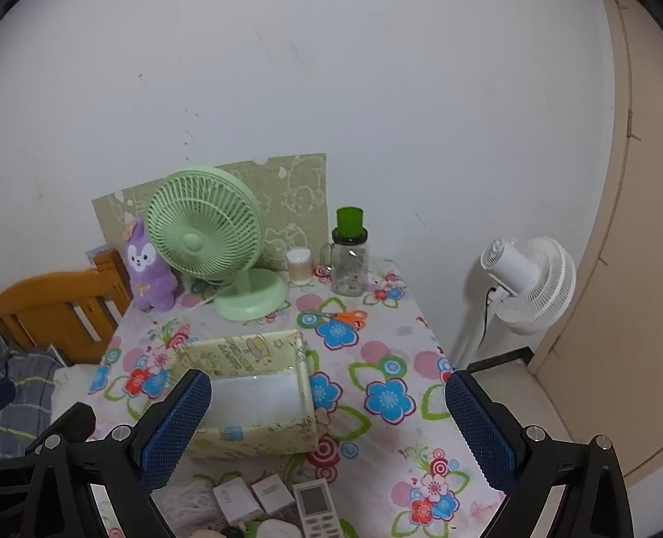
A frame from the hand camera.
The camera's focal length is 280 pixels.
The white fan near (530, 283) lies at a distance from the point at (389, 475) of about 59.7 centimeters.
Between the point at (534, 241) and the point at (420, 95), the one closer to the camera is the point at (420, 95).
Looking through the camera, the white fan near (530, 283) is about 61.0 centimeters away.
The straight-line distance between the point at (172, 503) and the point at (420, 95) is 86.3 centimeters.
